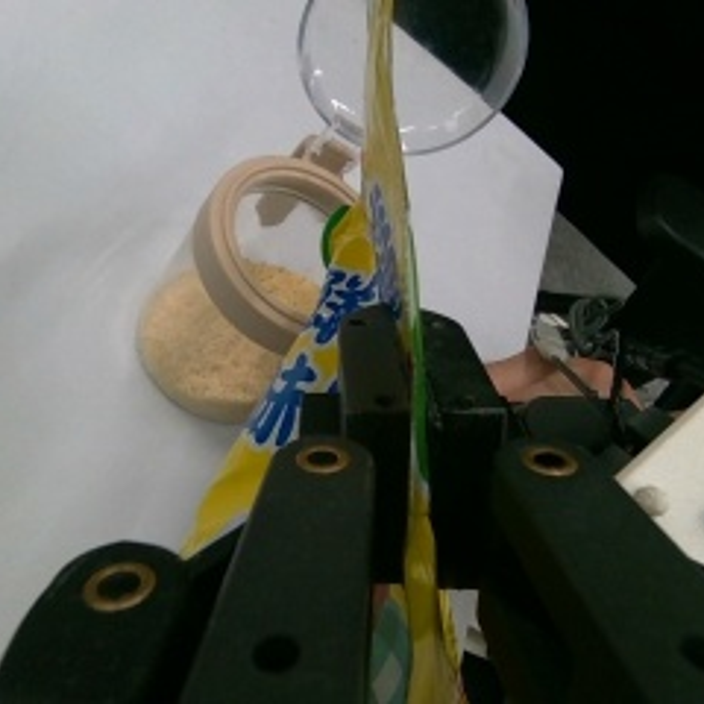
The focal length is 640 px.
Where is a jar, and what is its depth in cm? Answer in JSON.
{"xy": [233, 300], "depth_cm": 21.4}
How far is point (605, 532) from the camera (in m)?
0.062
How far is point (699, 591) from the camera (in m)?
0.055
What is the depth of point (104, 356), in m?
0.275
